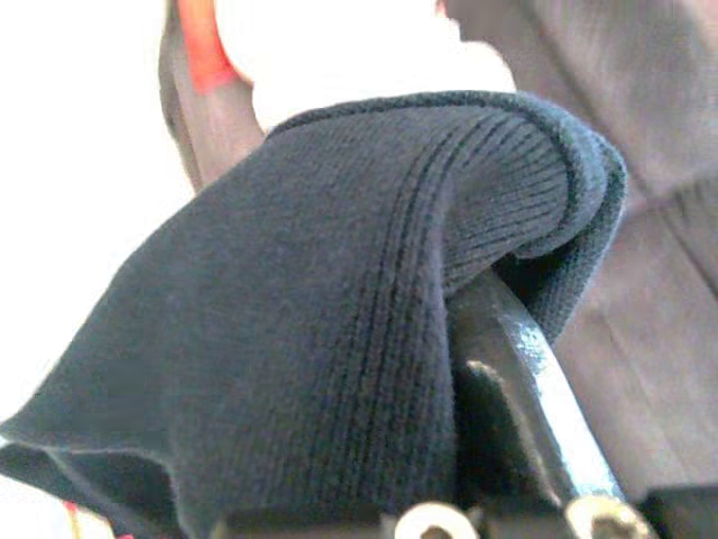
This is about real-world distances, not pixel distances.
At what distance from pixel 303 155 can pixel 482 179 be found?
26 millimetres

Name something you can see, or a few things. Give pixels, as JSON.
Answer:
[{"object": "dark knit cloth", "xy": [327, 303]}]

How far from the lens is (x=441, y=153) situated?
0.198ft

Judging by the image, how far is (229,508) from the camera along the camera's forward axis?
0.07 meters

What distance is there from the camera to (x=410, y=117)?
0.07m

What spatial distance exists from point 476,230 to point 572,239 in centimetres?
2.3

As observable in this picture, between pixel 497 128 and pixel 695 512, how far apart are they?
55mm

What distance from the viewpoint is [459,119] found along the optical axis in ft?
0.20

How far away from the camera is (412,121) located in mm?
64

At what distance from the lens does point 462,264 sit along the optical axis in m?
0.06

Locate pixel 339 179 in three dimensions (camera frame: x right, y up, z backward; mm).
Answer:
(-3, 12, -64)

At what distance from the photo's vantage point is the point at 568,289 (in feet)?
0.27

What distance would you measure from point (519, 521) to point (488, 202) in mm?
41

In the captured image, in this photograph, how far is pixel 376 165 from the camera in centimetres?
6.2

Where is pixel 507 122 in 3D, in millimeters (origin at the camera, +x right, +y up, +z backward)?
(19, 19, -61)
